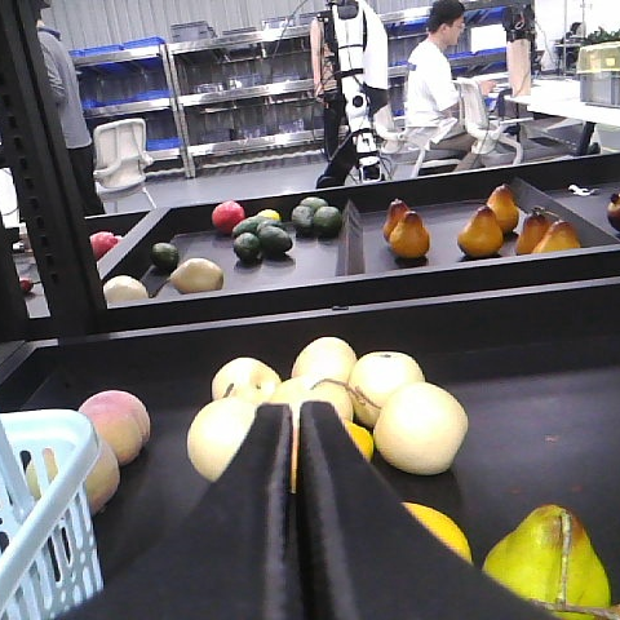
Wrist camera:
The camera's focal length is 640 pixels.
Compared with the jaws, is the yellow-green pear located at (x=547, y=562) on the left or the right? Right
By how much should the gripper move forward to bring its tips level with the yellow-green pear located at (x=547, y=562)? 19.6 centimeters
